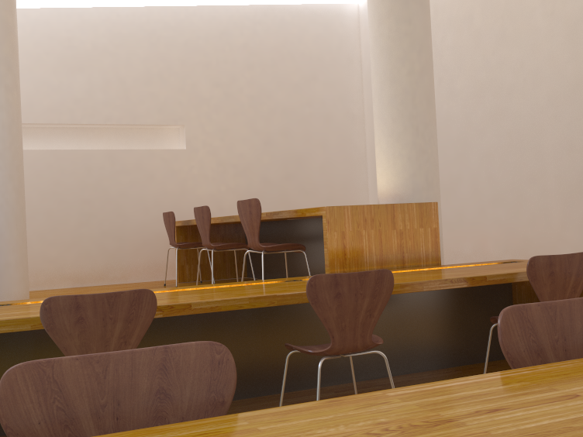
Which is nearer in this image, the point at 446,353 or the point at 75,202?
the point at 446,353

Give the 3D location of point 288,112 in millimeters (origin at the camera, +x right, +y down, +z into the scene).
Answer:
(-33, -1205, 7826)

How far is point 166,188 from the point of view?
719cm

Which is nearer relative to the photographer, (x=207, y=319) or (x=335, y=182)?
(x=207, y=319)

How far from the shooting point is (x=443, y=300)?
162 inches

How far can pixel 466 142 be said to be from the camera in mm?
6625

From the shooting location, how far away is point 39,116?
6.67m

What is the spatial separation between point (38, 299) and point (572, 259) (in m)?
2.46

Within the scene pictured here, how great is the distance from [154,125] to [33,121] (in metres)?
1.22

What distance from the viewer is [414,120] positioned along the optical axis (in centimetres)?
465

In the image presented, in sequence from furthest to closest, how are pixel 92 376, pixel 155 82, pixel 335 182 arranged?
pixel 335 182 > pixel 155 82 > pixel 92 376

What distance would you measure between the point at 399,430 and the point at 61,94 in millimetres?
6497

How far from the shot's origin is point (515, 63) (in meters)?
6.01

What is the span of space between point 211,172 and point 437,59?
8.58 feet

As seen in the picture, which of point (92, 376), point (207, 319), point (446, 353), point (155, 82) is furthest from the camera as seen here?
point (155, 82)

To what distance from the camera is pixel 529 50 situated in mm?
5853

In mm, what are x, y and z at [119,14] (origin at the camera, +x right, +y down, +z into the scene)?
(-1781, -2119, 7037)

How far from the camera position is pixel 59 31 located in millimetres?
6771

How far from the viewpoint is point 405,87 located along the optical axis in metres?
4.65

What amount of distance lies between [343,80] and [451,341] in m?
4.67

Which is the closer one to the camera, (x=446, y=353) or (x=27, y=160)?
(x=446, y=353)

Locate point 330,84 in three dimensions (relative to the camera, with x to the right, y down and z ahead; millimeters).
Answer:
(456, -1566, 8071)

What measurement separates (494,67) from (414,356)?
129 inches
